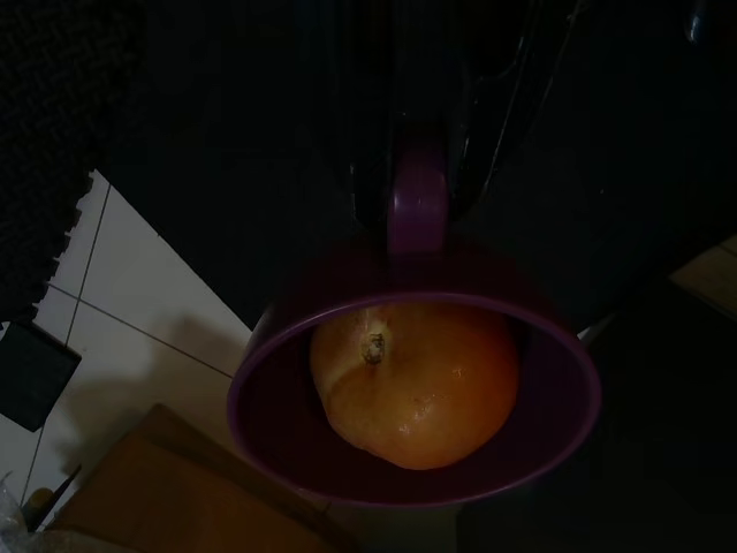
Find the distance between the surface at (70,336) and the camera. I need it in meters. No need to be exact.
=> About 0.75 meters from the camera.
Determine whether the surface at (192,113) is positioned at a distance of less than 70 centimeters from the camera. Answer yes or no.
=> yes
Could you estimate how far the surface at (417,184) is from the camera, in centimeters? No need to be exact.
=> About 7 centimeters.
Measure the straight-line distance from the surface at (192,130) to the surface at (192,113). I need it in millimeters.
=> The distance is about 18 millimeters.
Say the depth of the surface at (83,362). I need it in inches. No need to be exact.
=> It's about 30 inches away.
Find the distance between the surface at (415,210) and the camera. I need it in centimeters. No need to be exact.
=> 7 centimeters.
